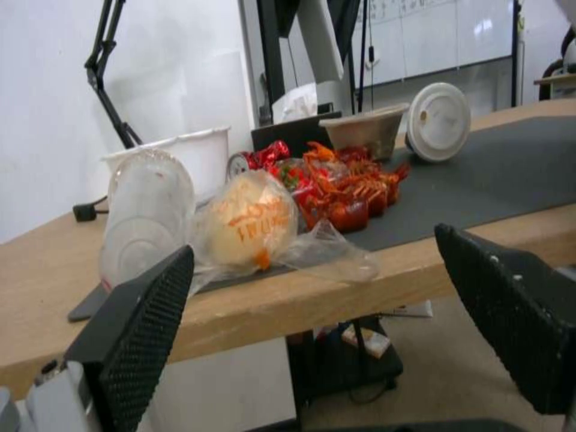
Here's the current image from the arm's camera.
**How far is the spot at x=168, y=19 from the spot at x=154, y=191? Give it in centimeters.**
66

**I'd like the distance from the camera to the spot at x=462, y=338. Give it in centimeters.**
129

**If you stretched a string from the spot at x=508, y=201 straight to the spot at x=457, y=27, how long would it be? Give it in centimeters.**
286

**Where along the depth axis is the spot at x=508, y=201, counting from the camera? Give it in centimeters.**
27

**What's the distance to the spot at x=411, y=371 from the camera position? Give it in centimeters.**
119

